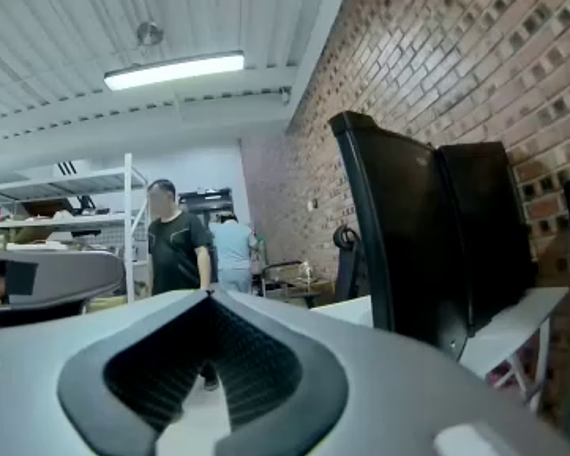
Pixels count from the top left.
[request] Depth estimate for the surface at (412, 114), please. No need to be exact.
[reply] 1.0 meters.
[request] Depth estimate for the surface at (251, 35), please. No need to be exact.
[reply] 1.7 meters.
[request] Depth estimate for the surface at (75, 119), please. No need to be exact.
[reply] 1.9 meters.
